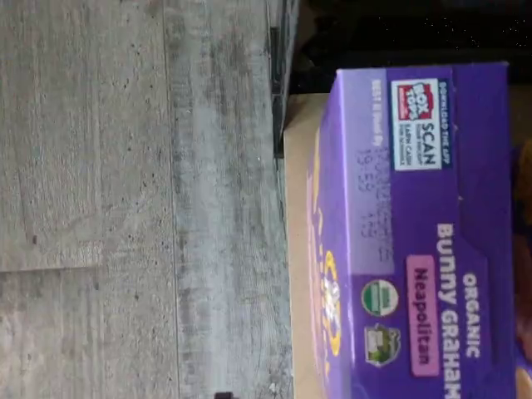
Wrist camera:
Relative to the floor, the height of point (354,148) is 0.27 m.
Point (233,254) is 0.00 m above the floor.
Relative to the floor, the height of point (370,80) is 0.28 m.
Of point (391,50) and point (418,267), point (391,50) is lower.
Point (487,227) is 0.28 m above the floor.
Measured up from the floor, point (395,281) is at 0.28 m.
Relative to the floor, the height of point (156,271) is 0.00 m.
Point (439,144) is 0.28 m above the floor.
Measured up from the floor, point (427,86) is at 0.28 m.
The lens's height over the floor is 0.41 m.
